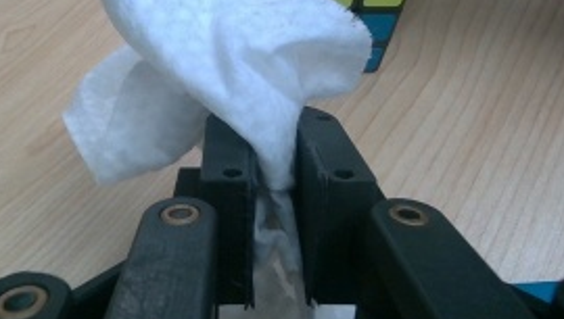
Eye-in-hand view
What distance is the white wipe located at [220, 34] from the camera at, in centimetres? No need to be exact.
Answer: It's about 9 cm away.
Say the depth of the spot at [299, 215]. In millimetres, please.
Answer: 92 mm.
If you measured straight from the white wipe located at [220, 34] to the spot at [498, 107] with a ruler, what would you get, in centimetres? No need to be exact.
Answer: I get 16 cm.
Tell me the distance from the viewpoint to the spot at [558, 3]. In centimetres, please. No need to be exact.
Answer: I'd estimate 24 cm.
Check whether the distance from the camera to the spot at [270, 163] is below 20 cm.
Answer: yes
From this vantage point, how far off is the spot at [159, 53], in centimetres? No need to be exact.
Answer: 8 cm or so.
